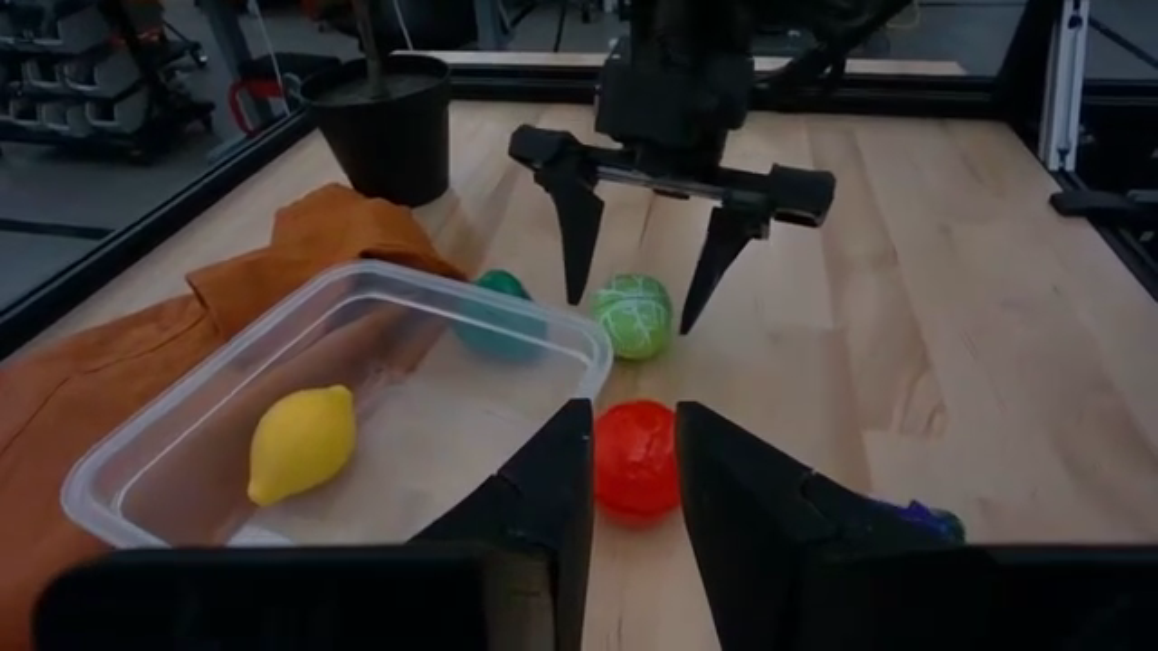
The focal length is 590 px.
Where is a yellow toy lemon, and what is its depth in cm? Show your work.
Pixel: (303, 436)
Opposite edges: (281, 398), (316, 485)
Span in the image = √((316 − 281)² + (485 − 398)²) = 94 px
True span ≈ 4.4 cm
Depth = focal length × true span / span in the image = 590 × 4.4 / 94 = 27.6 cm
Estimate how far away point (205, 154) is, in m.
2.668
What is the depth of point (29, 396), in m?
0.319
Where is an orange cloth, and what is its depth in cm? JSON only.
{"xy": [78, 386], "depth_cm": 31.2}
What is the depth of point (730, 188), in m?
0.310
